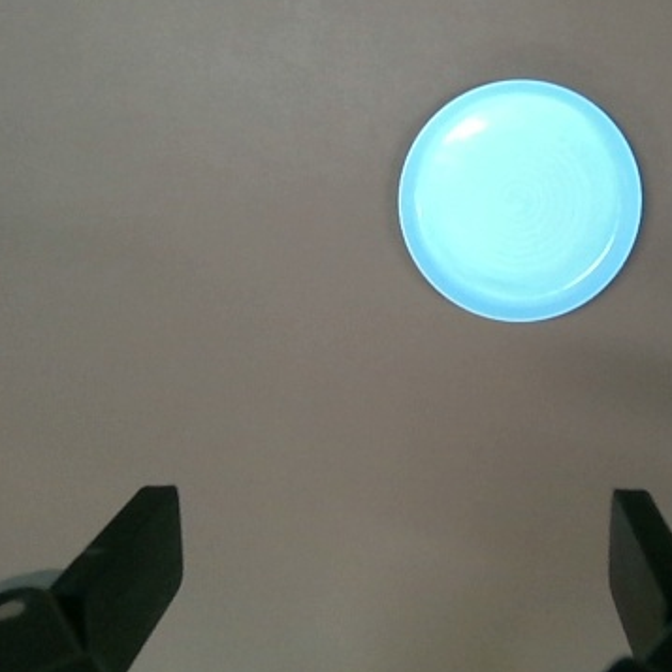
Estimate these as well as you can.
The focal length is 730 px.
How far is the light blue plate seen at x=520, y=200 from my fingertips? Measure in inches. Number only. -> 16.9
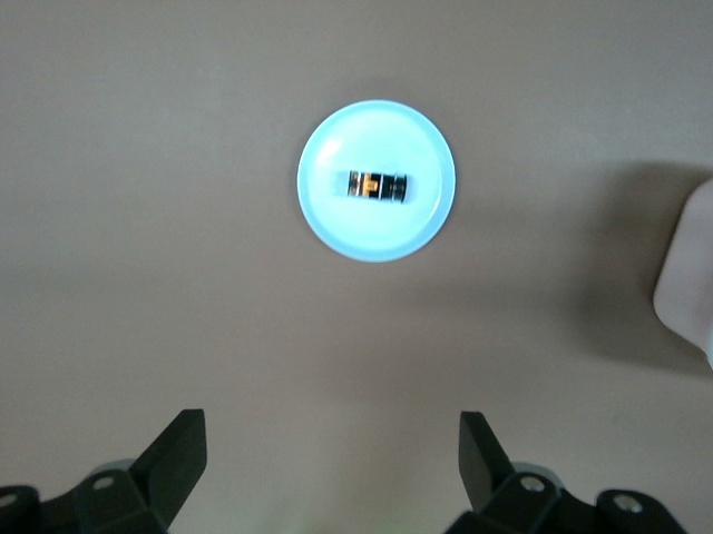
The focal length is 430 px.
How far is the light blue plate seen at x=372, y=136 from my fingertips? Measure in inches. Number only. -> 16.1
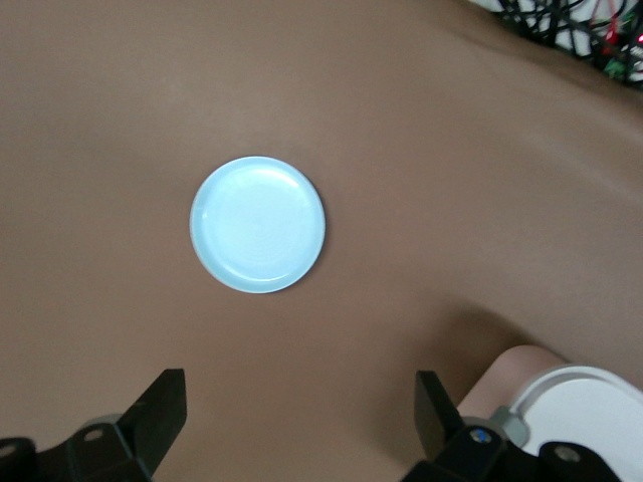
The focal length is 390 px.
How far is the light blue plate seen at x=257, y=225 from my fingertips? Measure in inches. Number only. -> 15.6
